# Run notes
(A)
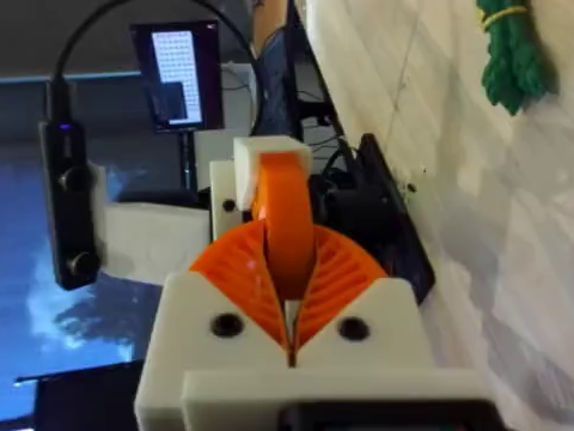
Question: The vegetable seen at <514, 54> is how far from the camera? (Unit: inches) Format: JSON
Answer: {"result_in": 9.9}

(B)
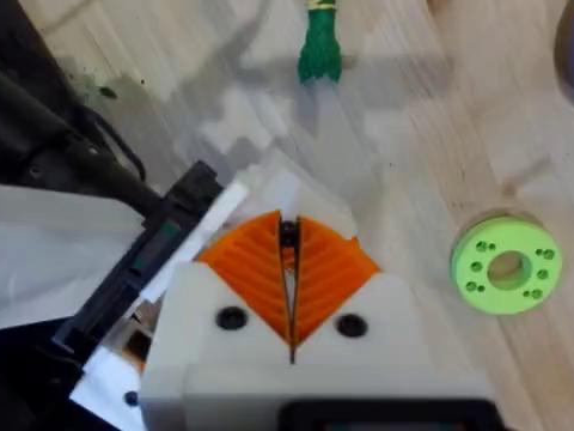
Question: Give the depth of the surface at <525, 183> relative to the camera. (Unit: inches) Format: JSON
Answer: {"result_in": 14.9}

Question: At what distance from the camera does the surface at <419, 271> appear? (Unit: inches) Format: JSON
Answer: {"result_in": 16.0}

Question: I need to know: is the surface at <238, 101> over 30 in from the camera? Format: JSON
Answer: {"result": false}

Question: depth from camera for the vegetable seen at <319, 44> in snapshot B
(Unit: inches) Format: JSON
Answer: {"result_in": 13.0}

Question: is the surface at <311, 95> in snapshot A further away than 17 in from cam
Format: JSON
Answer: {"result": true}

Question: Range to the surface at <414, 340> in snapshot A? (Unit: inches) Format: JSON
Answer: {"result_in": 5.2}

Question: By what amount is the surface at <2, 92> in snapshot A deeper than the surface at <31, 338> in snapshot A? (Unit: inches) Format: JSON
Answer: {"result_in": 31.5}

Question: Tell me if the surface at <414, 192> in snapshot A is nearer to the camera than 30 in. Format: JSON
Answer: {"result": true}

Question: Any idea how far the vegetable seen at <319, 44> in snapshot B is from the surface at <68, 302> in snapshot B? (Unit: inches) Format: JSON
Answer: {"result_in": 9.8}

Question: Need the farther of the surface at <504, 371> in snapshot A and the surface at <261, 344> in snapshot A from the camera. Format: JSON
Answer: {"result": "surface at <504, 371> in snapshot A"}

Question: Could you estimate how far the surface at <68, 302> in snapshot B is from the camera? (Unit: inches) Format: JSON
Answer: {"result_in": 7.6}

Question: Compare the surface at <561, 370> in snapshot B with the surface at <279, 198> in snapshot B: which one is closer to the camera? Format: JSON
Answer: {"result": "surface at <279, 198> in snapshot B"}

